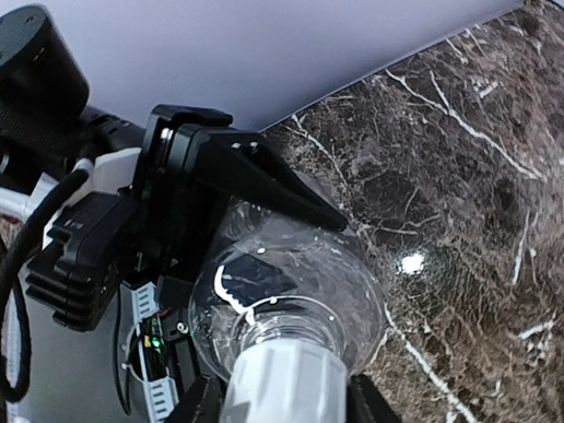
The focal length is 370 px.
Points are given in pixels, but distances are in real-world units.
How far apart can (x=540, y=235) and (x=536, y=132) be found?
140mm

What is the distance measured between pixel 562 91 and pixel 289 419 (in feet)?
1.770

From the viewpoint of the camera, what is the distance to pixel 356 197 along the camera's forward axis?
0.448 m

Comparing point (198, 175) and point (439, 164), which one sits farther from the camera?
point (439, 164)

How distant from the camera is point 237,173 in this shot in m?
0.162

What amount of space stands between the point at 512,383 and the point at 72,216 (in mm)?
372

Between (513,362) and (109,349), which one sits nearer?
(513,362)

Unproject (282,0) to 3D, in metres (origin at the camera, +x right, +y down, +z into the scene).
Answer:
(0.001, -0.286, 0.454)

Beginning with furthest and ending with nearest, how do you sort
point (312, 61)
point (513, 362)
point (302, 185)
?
point (312, 61) > point (513, 362) > point (302, 185)

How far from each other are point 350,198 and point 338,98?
17.5cm

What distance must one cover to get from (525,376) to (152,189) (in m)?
0.355

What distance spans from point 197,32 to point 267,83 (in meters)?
0.141

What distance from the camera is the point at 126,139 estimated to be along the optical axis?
19.0cm

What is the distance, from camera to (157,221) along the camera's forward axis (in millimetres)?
172

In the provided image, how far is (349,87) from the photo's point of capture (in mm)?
542

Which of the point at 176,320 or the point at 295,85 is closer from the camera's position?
the point at 176,320

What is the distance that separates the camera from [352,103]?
20.56 inches

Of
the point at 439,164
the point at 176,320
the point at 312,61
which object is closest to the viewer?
the point at 439,164

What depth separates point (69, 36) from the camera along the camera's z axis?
396 millimetres

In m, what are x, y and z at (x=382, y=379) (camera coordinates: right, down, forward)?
(0.099, 0.167, 0.337)

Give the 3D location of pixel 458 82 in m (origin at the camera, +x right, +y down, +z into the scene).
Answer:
(0.250, -0.181, 0.467)

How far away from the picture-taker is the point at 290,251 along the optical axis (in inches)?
5.49

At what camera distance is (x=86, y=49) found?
0.420 metres
